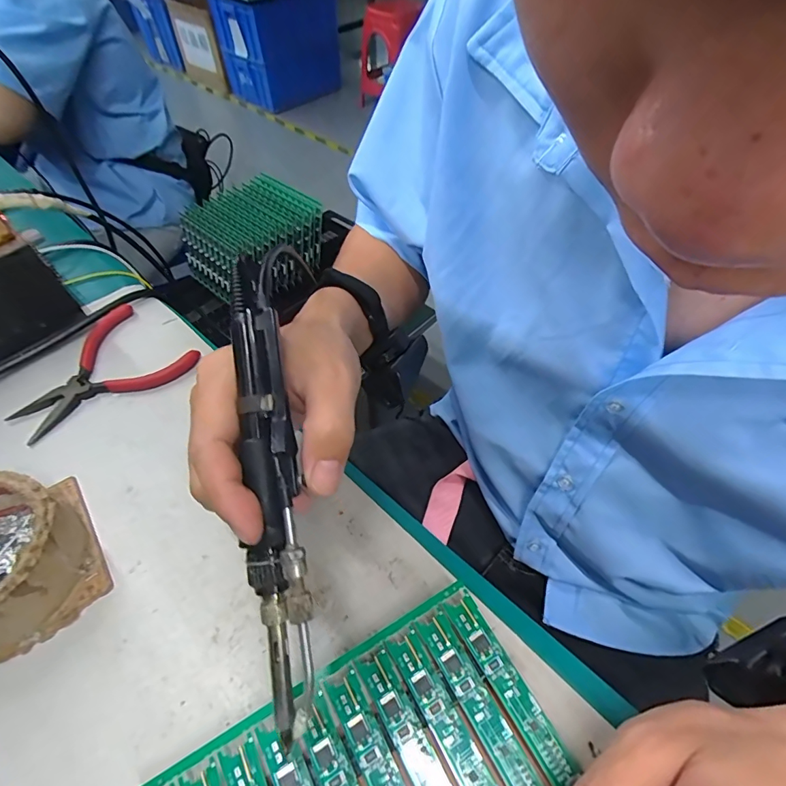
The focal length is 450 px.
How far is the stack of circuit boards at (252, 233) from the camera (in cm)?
79.6
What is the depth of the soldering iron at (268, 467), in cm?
19.5
